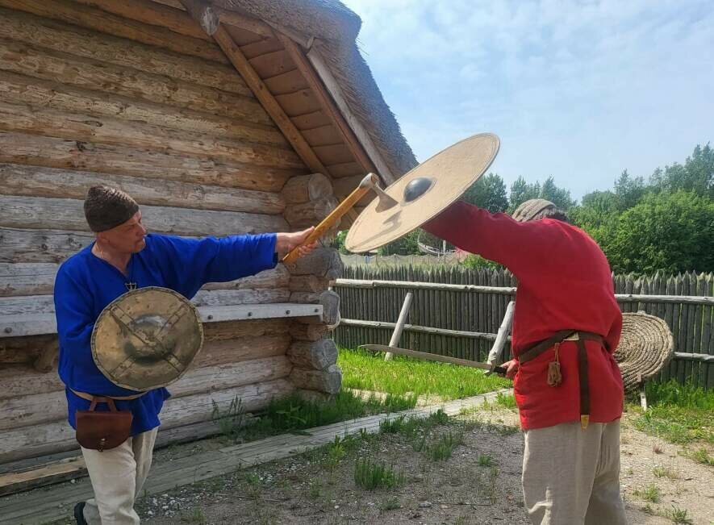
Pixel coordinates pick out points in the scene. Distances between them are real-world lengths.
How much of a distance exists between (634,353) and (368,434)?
11.7ft

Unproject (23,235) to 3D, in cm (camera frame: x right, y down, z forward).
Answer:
(-230, -18, 423)

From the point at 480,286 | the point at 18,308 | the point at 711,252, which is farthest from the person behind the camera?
the point at 711,252

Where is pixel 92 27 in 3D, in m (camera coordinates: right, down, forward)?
(-1.92, -1.71, 4.45)

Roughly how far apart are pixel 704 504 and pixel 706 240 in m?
18.3

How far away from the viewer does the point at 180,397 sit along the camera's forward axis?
5.21 meters

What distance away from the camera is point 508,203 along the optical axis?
62.7 meters

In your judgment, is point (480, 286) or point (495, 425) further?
point (480, 286)

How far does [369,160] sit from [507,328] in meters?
4.65

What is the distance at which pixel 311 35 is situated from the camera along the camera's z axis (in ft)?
15.4

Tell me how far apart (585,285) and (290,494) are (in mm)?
2624

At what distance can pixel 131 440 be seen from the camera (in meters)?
2.70

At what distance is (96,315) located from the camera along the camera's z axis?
8.40ft

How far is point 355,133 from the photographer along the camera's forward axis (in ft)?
17.1

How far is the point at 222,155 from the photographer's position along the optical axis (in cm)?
541

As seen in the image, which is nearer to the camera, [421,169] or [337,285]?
[421,169]

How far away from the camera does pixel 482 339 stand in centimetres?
965

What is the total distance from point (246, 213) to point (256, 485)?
2492 mm

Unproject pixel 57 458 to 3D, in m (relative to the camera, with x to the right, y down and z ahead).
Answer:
(-2.13, 1.40, 4.38)

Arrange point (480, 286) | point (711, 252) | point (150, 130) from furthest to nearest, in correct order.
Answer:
point (711, 252)
point (480, 286)
point (150, 130)

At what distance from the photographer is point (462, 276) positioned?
1020 centimetres

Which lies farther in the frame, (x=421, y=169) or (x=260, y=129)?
(x=260, y=129)

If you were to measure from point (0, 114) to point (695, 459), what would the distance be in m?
5.89
